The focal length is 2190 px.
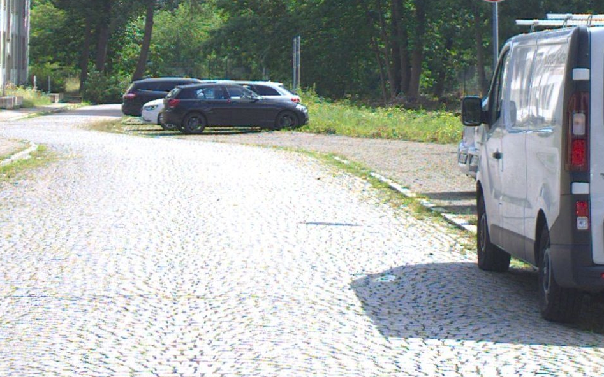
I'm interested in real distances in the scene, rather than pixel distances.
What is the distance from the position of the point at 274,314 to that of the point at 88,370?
2.81 m

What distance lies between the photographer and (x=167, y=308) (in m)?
13.6

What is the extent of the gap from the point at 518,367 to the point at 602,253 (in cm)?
243

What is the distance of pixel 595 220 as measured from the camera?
43.9 feet

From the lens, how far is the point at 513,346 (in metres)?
12.2

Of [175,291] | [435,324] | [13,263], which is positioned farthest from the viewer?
[13,263]

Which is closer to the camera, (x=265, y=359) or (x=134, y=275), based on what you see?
(x=265, y=359)

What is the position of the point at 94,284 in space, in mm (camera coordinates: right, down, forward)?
(-1435, 659, 15114)

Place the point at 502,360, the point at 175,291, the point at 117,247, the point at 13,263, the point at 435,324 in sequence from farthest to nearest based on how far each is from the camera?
the point at 117,247 → the point at 13,263 → the point at 175,291 → the point at 435,324 → the point at 502,360

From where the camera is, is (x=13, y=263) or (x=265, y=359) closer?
(x=265, y=359)

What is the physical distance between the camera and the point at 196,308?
13541 mm

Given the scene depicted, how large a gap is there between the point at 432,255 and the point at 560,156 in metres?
4.16

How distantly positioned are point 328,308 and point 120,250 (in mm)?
4655

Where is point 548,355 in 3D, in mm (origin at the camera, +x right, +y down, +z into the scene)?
(1333, 897, 11936)

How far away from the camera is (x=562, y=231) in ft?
48.1

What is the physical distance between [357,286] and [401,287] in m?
0.31

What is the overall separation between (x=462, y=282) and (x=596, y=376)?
197 inches

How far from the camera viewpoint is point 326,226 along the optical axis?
21.0 meters

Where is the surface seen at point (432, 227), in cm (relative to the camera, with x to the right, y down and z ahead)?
(131, 39, 2198)

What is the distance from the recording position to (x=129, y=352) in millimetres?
11492

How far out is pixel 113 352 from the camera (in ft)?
37.6

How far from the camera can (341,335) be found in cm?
1238

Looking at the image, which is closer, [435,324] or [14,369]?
[14,369]
